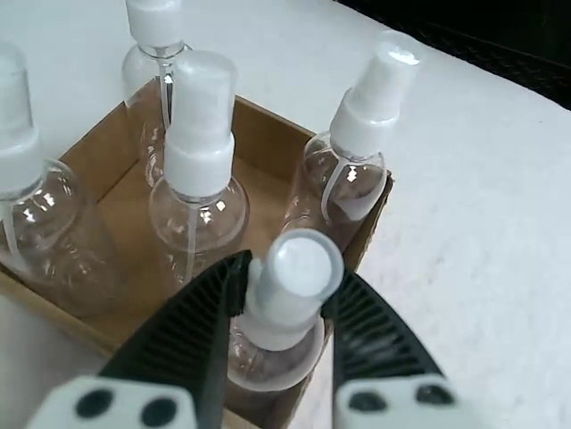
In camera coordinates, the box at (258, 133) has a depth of twenty-six centimetres.
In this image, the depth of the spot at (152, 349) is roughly nine centimetres.
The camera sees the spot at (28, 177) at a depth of fourteen centimetres.
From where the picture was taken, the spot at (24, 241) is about fifteen centimetres away.
